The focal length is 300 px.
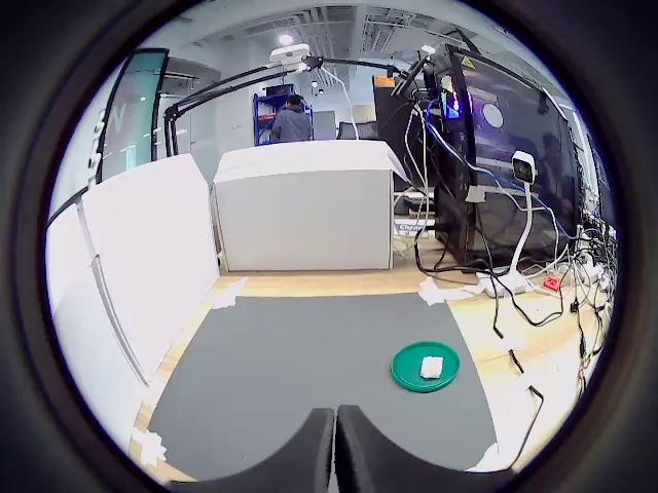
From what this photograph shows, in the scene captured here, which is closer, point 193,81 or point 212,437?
point 212,437

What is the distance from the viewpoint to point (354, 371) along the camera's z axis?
31.6cm

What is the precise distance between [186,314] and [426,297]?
401mm

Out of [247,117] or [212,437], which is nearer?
[212,437]

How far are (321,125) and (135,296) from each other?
214.96 inches

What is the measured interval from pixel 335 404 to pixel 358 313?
7.14 inches

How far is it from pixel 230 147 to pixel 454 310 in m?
4.307

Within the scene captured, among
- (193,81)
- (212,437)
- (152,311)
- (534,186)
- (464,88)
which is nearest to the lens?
(212,437)

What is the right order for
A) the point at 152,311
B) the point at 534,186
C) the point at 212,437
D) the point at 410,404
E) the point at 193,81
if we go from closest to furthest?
the point at 212,437, the point at 410,404, the point at 152,311, the point at 534,186, the point at 193,81

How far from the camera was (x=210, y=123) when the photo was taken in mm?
3574

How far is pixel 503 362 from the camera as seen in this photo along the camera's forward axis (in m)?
0.278

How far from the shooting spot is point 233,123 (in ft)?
12.446

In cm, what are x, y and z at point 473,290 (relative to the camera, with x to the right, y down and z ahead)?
(25.1, 6.3, 45.7)

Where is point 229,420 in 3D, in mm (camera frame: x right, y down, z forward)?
(-110, 179, 237)

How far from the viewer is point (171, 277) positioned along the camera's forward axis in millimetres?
382

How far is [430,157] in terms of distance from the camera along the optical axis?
599mm

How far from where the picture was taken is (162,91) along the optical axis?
2.093 meters

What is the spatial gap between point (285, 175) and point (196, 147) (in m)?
3.701

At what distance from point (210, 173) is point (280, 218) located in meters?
3.917

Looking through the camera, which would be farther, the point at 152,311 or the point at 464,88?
the point at 464,88

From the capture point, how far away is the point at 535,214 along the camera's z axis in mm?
458

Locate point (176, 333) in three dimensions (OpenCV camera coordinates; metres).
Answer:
(-0.247, 0.125, 0.376)

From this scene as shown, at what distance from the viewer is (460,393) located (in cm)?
25.1
